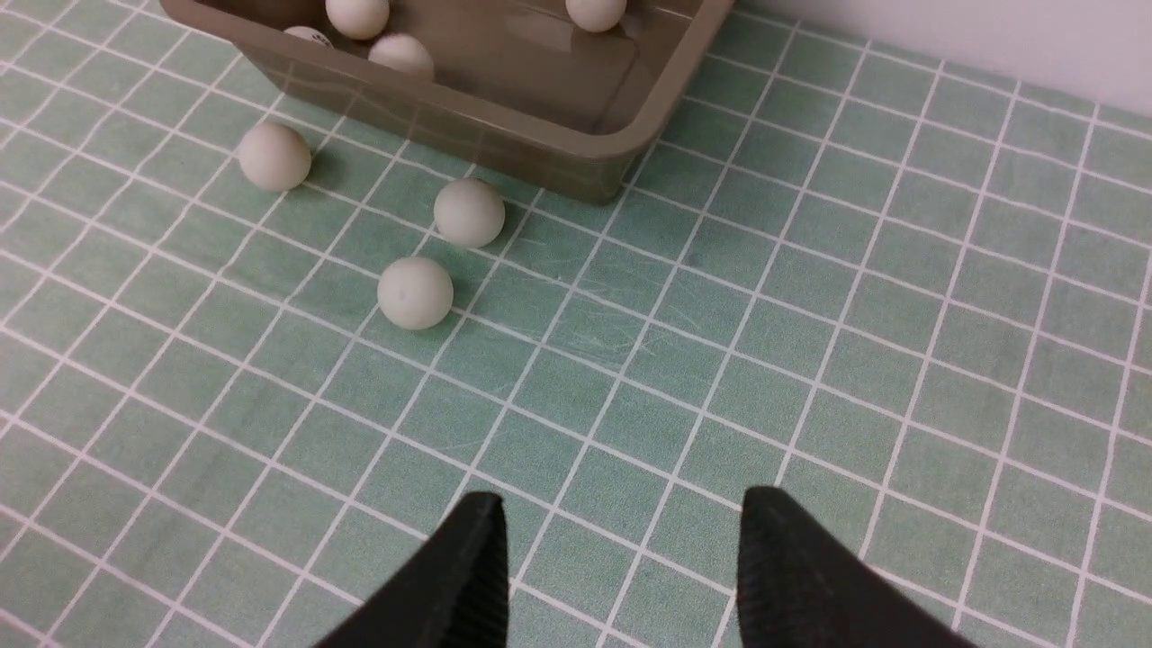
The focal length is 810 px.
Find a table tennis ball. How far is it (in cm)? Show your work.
Position in the image: (470, 203)
Opposite edges: (433, 213), (504, 213)
Apparent size = 504 - 433 = 71 px
Real size: about 4.0 cm
Depth = focal length * real size / apparent size = 810 * 4.0 / 71 = 45.6 cm
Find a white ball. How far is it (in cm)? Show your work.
Position in the image: (414, 289)
Opposite edges: (377, 293), (453, 293)
Apparent size = 453 - 377 = 76 px
Real size: about 3.9 cm
Depth = focal length * real size / apparent size = 810 * 3.9 / 76 = 41.6 cm
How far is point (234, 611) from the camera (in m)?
0.391
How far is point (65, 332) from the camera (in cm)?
46.4
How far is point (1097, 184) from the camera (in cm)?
48.5
